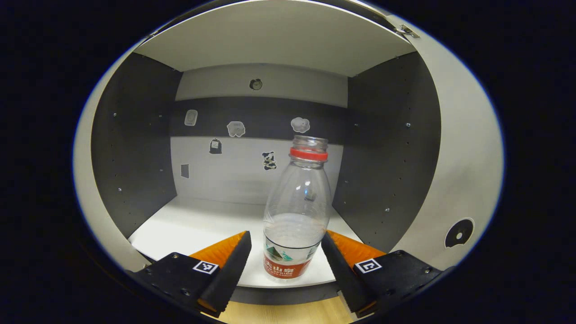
Query: Give me the depth of the spot at x=357, y=137. In mm, please.
Result: Approximately 300 mm
Query: What's the as-the-crow-flies distance from the spot at x=355, y=169 to the red-and-white label at x=287, y=262? In mm, please.
Result: Approximately 269 mm
Query: Which one is more distant from the lens: the red-and-white label at x=287, y=262 or the grey-and-white cabinet at x=216, y=225?
Result: The grey-and-white cabinet
Query: Where along the depth axis is the spot at x=290, y=182, counting from the camera? In mm, please.
Result: Approximately 106 mm
Query: Which is further off, the spot at x=397, y=133 or the spot at x=355, y=169?
Result: The spot at x=355, y=169
Query: Distance of the spot at x=299, y=69 from the lens? In mm, please.
Result: Approximately 304 mm
